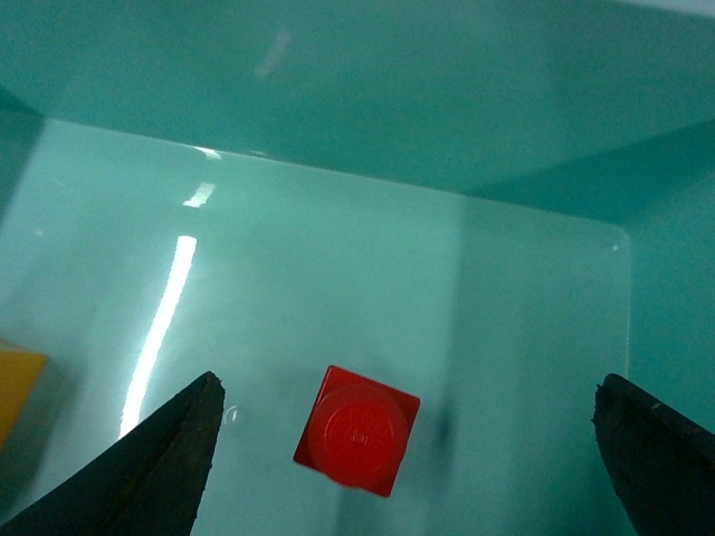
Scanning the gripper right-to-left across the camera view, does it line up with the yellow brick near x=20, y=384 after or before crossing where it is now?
after

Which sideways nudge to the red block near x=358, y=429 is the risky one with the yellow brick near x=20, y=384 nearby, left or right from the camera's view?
left

